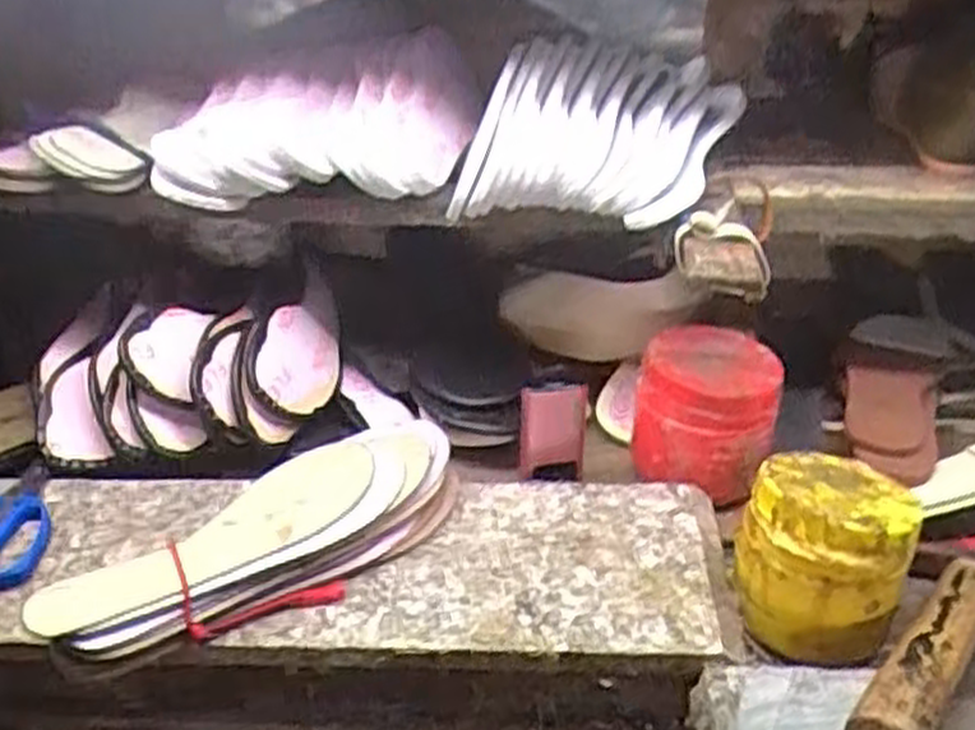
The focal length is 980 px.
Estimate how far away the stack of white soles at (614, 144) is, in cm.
72.7
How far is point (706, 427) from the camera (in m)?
0.65
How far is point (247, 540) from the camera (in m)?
0.59
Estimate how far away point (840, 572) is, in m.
0.55
